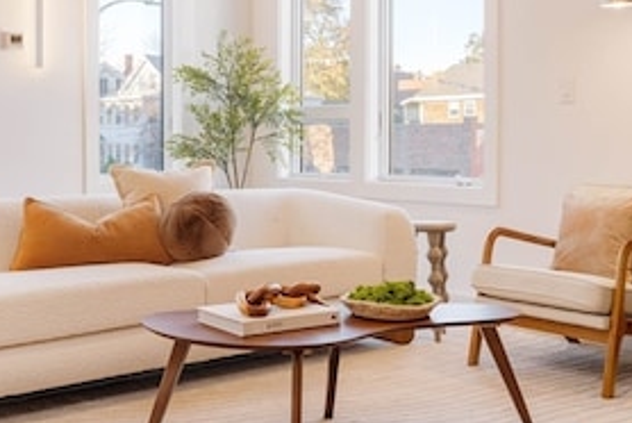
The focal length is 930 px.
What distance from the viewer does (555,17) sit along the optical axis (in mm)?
4711

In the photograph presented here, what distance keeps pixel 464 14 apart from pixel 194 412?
307 centimetres

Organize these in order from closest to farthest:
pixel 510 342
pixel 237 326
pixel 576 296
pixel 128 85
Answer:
pixel 237 326, pixel 576 296, pixel 510 342, pixel 128 85

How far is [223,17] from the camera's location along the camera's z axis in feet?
21.8

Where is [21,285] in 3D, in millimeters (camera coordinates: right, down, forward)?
(-1056, 264, 3404)

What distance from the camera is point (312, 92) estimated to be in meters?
6.45

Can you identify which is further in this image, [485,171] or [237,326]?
[485,171]

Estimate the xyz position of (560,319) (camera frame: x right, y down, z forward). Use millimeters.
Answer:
(989, 436, 3735)

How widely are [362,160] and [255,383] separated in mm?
2484

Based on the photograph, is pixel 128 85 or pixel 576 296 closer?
pixel 576 296

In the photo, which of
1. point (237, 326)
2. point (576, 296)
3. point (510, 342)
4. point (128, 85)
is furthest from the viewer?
point (128, 85)

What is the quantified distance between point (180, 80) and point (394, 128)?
155cm

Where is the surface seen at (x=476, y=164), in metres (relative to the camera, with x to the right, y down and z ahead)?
(0.93, -0.27, 5.32)

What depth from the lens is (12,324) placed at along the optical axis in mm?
3240

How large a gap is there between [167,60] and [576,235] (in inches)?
137

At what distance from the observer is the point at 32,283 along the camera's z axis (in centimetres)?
345

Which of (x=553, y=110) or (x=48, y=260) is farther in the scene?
(x=553, y=110)

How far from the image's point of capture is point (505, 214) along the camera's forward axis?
5.01 metres

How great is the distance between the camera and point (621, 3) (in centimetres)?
417

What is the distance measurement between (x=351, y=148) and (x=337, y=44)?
2.50 ft

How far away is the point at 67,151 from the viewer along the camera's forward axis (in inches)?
233

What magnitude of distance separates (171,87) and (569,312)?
12.1ft

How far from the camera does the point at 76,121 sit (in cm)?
596
